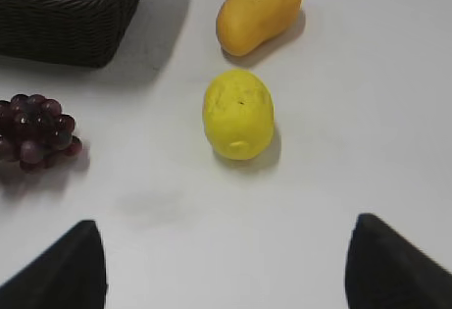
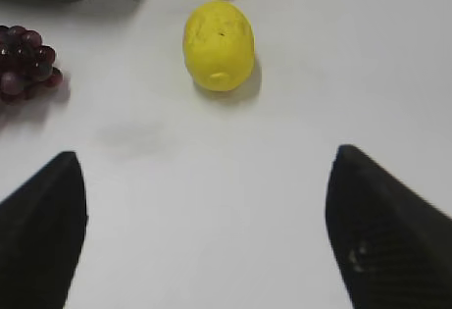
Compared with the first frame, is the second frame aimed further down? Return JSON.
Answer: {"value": "yes"}
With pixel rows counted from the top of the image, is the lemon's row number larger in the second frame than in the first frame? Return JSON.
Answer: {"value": "no"}
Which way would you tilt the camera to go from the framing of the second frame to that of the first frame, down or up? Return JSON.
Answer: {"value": "up"}
